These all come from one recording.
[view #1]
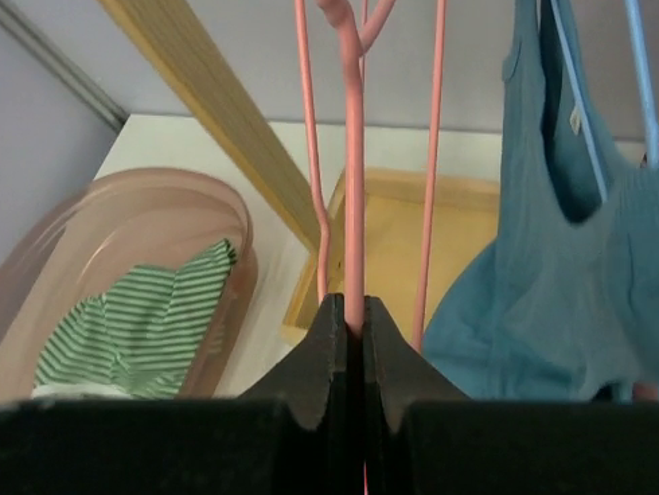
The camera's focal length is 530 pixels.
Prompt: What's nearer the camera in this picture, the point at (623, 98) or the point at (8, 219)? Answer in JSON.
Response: {"result": "point at (623, 98)"}

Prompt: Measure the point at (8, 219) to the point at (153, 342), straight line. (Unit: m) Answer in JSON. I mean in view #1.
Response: {"result_m": 0.405}

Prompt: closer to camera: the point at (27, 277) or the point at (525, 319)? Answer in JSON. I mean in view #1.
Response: {"result": "point at (525, 319)"}

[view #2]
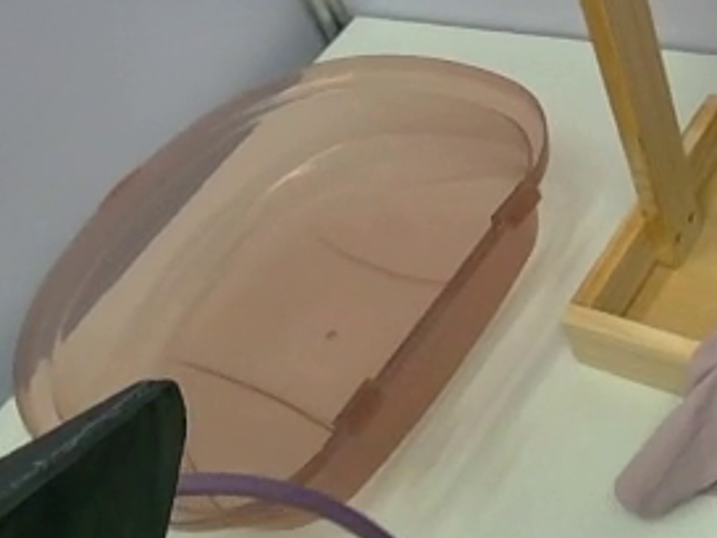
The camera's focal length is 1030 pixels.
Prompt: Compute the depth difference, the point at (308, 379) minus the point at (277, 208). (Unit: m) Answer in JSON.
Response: {"result_m": -0.138}

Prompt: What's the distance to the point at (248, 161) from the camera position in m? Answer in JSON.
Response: {"result_m": 0.937}

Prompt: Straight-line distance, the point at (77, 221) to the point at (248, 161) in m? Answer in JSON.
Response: {"result_m": 0.195}

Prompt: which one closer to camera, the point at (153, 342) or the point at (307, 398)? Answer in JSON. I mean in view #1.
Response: {"result": "point at (307, 398)"}

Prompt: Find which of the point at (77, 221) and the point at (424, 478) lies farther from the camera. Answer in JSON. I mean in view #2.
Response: {"result": "point at (77, 221)"}

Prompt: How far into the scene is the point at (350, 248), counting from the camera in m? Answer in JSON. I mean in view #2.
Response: {"result_m": 0.902}

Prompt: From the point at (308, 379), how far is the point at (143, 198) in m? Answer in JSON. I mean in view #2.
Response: {"result_m": 0.214}

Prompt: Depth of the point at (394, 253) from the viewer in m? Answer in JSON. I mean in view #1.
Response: {"result_m": 0.658}

